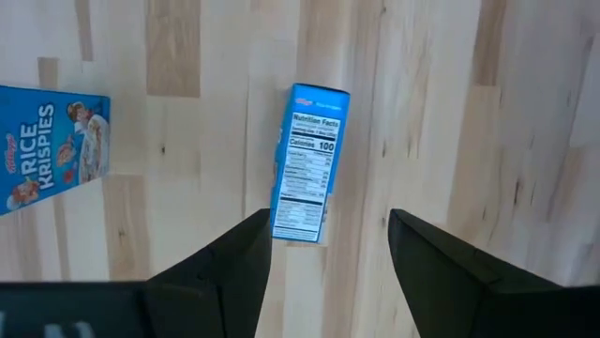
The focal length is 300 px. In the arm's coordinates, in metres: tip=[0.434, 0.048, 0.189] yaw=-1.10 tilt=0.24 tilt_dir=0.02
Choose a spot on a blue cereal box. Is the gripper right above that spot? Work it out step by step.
Blue cereal box: at (305, 203)
Where the gripper would land: (299, 170)
Error right in the image ≈ 0.004 m
Error up in the image ≈ -0.027 m
Image right, in the arm's axes = (cos(yaw), sin(yaw)) = (cos(-1.10), sin(-1.10)) = (0.454, -0.891)
Image up, in the arm's axes = (-sin(yaw), cos(yaw)) = (0.891, 0.454)
Move = error right * image right + error up * image up = 0.004 * (0.454, -0.891) + (-0.027) * (0.891, 0.454) = (-0.022, -0.016) m
Target = tip + move = (0.434, 0.048) + (-0.022, -0.016) = (0.412, 0.032) m
Distance to move = sqrt((-0.022)^2 + (-0.016)^2) = 0.027 m
Lined up (within 0.02 m)? 0.027 >= 0.02, so no
